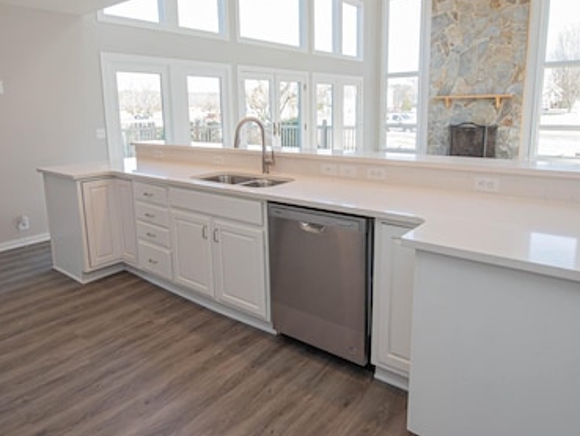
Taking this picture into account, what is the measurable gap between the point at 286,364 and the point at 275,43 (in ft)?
18.8

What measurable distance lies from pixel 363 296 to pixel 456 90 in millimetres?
7423

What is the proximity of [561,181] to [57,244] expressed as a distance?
363cm

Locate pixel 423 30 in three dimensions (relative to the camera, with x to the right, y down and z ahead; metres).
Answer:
(2.78, -3.93, 8.17)

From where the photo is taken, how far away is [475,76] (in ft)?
25.7

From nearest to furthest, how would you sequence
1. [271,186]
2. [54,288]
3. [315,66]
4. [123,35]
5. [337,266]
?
1. [337,266]
2. [271,186]
3. [54,288]
4. [123,35]
5. [315,66]

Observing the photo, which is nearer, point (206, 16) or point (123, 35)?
point (123, 35)

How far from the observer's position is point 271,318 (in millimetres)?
2454

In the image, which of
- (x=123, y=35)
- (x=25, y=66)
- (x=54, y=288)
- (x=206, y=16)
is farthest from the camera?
(x=206, y=16)

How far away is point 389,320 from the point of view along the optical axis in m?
1.95

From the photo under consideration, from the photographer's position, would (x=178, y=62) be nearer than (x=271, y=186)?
No

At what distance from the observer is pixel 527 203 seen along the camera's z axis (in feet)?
6.48

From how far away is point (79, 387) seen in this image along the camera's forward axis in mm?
2117

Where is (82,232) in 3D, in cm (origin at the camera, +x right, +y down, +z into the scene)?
(-160, 9, 316)

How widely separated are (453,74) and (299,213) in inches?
290

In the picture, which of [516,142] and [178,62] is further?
[516,142]

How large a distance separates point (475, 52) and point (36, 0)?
740 cm

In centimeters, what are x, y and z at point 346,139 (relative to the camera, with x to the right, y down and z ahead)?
(122, -174, 873)

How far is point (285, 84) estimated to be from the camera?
704cm

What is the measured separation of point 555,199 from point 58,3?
172 inches

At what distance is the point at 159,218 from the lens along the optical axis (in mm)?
2973

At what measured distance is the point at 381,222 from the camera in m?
1.88

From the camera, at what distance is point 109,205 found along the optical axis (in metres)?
3.28
